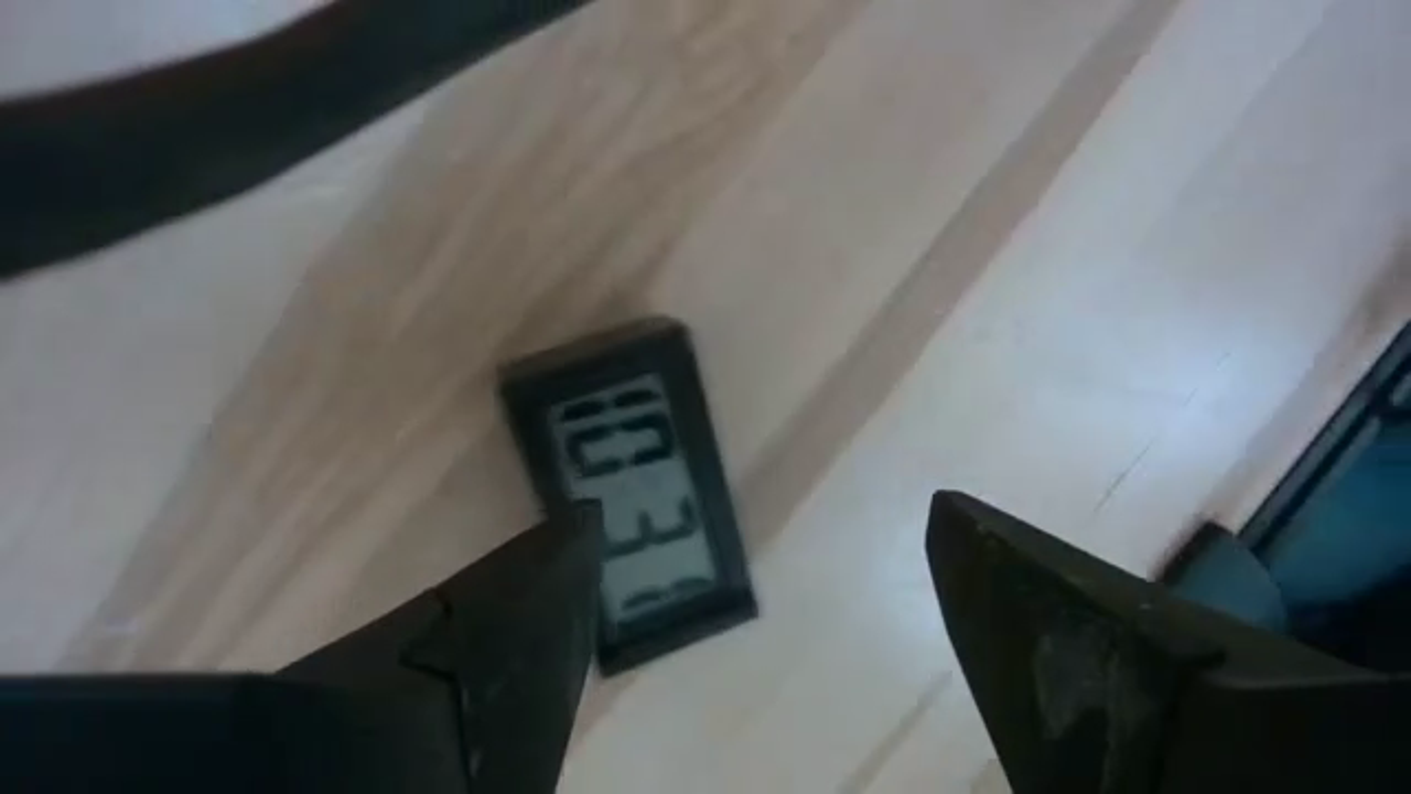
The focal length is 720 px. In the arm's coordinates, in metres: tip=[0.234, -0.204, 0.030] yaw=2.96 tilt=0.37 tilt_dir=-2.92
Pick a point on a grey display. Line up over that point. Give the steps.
Grey display: pixel (640, 497)
Spot straight below the gripper: (712, 475)
Error right in the image ≈ -0.015 m
Error up in the image ≈ -0.002 m
Image right, in the arm's axes = (cos(yaw), sin(yaw)) = (cos(2.96), sin(2.96)) = (-0.984, 0.181)
Image up, in the arm's axes = (-sin(yaw), cos(yaw)) = (-0.181, -0.984)
Move = error right * image right + error up * image up = -0.015 * (-0.984, 0.181) + (-0.002) * (-0.181, -0.984) = (0.015, -0.001) m
Goal = tip + move = (0.234, -0.204) + (0.015, -0.001) = (0.249, -0.205) m
Length of the move = sqrt(0.015^2 + (-0.001)^2) = 0.015 m
Lined up to begin with (within 0.02 m)? 0.015 < 0.02, so yes
